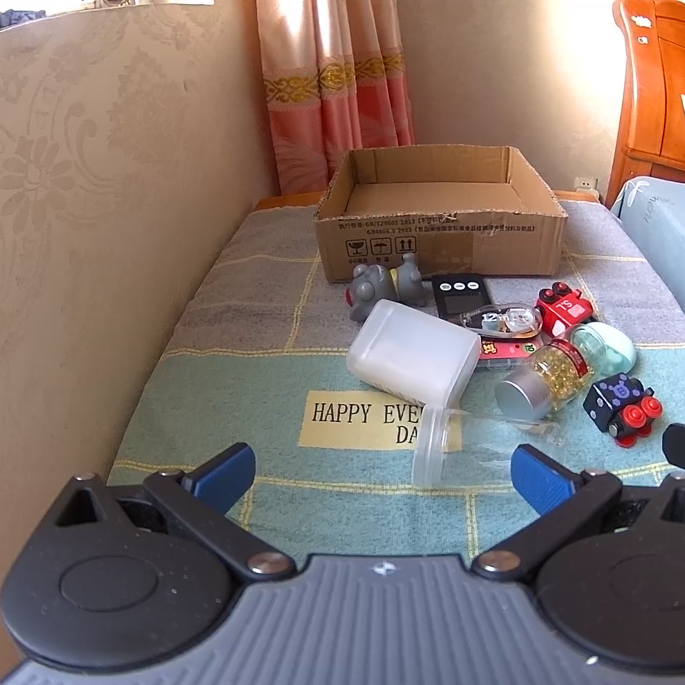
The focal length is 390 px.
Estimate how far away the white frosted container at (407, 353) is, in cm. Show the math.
True size ~ 6.4 cm
Edge pixels: (396, 396), (430, 315)
Size in pixels = sqrt((430 - 396)**2 + (396 - 315)**2) = 88 px
Depth = focal length * true size / size in pixels = 390 * 6.4 / 88 = 28.4 cm
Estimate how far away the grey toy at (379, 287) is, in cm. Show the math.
True size ~ 7.4 cm
Edge pixels: (345, 298), (421, 276)
Size in pixels = sqrt((421 - 345)**2 + (298 - 276)**2) = 79 px
Depth = focal length * true size / size in pixels = 390 * 7.4 / 79 = 36.5 cm
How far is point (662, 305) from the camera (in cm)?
35.8
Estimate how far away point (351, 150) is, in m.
0.528
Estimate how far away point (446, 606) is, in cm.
4.9
